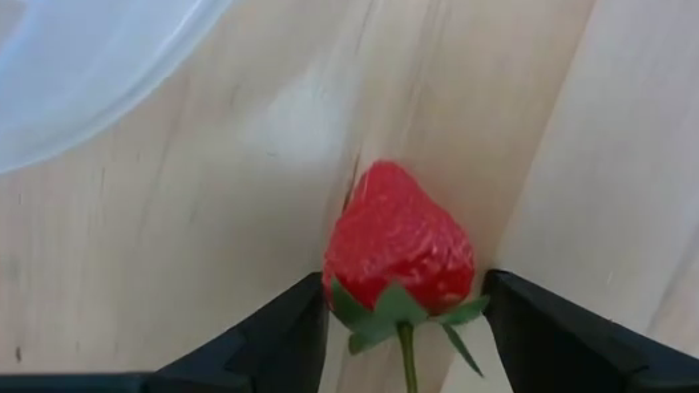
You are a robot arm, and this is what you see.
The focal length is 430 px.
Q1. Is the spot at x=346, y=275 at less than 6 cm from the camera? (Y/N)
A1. N

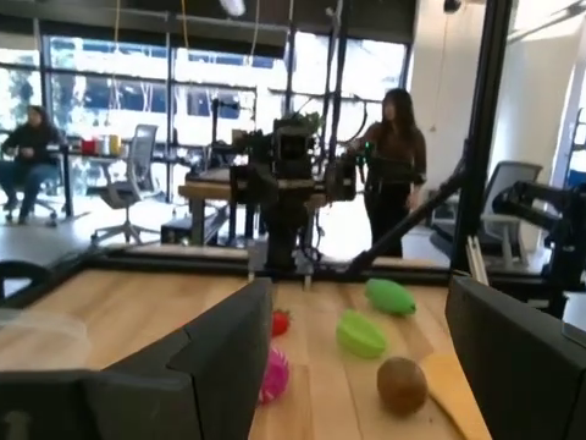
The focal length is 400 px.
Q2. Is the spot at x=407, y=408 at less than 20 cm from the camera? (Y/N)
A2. N

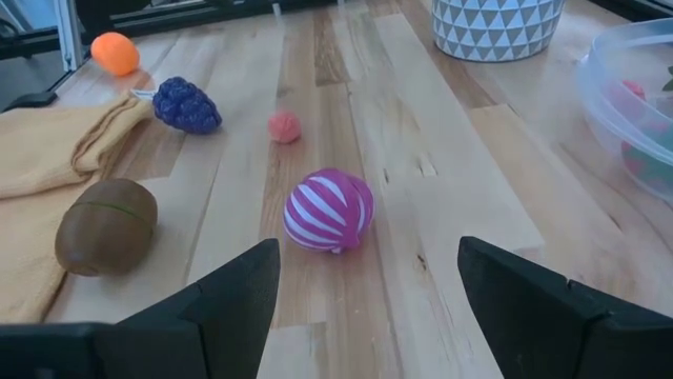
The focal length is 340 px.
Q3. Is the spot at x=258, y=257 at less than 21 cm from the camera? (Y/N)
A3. Y

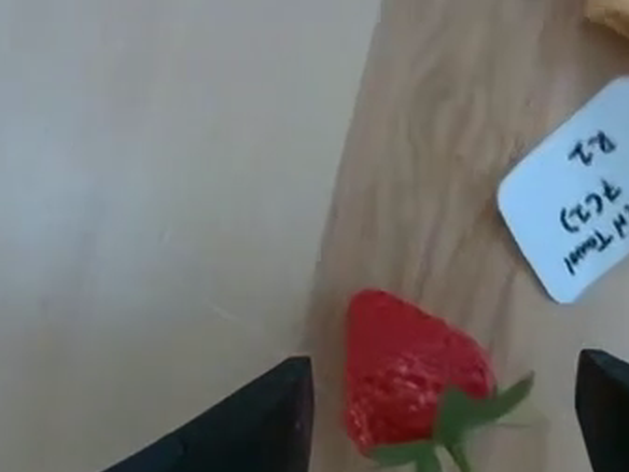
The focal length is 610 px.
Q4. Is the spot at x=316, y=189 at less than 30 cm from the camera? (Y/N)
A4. Y

